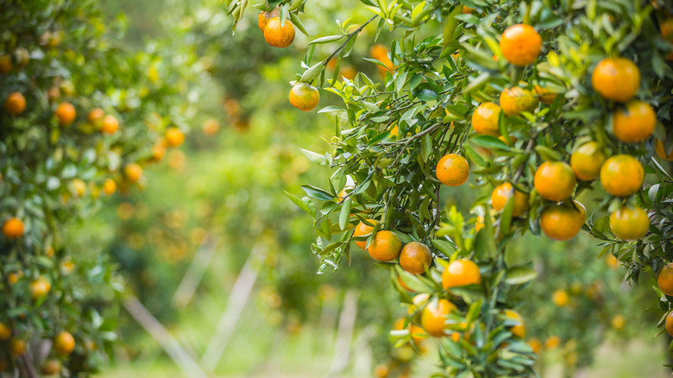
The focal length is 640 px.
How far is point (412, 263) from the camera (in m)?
1.080
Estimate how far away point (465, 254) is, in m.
0.915
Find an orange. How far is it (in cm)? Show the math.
Pixel: (616, 79)
Endpoints: (591, 73), (639, 85)
Apparent size = sqrt((639 - 591)**2 + (85 - 73)**2) = 49 px
Real size ~ 6.3 cm
Distance from the camera = focal length * real size / apparent size = 640 * 6.3 / 49 = 82.3 cm
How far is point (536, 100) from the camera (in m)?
0.936
